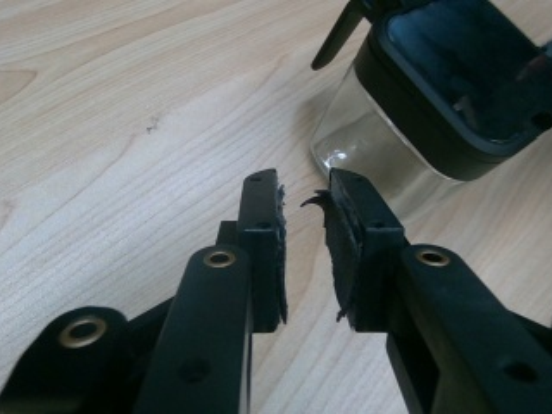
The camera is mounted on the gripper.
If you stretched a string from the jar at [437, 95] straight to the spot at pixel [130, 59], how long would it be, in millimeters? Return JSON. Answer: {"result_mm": 173}
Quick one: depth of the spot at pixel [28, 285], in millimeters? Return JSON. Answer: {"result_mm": 158}
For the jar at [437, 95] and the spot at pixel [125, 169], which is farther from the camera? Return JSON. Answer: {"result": "spot at pixel [125, 169]"}
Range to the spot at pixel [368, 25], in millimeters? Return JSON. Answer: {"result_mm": 279}
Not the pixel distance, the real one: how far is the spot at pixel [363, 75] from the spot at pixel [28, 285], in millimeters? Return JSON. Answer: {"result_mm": 165}
